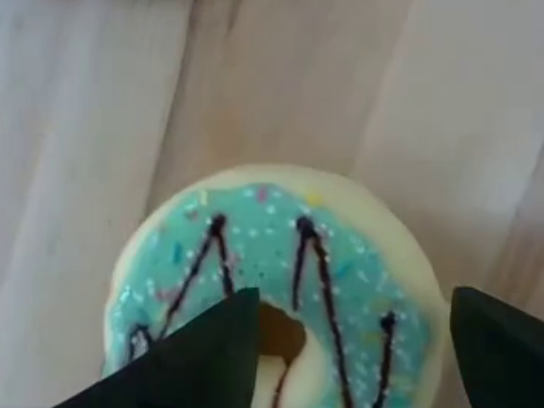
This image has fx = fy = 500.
Is the teal-frosted donut left or right of the robot hand?
a) right
b) left
b) left
